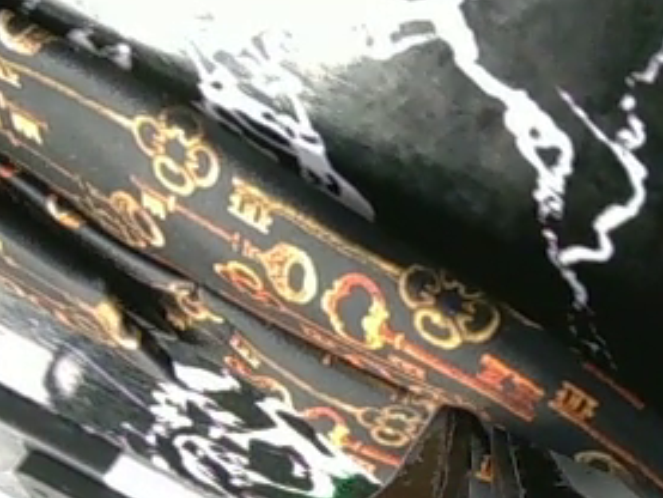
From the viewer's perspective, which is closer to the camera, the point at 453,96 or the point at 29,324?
the point at 453,96

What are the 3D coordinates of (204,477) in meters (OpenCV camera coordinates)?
(-0.035, 0.064, 0.268)

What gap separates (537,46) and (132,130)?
0.057m

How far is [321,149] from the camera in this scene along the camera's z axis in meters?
0.115

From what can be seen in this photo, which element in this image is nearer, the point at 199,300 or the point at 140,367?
the point at 199,300

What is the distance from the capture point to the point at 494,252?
0.371ft

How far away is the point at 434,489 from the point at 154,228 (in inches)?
2.19

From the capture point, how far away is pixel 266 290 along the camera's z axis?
130 mm

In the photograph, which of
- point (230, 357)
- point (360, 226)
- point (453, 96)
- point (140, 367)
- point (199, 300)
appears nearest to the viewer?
point (453, 96)

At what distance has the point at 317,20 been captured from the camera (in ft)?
0.323

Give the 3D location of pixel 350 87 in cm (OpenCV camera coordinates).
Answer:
(0.2, -1.7, 10.4)

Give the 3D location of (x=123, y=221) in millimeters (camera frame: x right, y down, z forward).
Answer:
(-29, -4, 141)

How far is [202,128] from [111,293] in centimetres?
6.7

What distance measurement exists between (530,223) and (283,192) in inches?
1.22

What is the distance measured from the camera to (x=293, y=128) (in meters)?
0.115

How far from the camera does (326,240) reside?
117mm

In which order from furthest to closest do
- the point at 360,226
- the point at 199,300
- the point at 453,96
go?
the point at 199,300, the point at 360,226, the point at 453,96

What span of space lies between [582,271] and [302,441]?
0.109m

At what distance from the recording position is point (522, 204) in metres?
0.103

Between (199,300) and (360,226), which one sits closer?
(360,226)

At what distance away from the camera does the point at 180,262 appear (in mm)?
139

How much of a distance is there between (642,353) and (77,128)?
0.078 meters

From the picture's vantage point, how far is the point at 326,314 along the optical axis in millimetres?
126
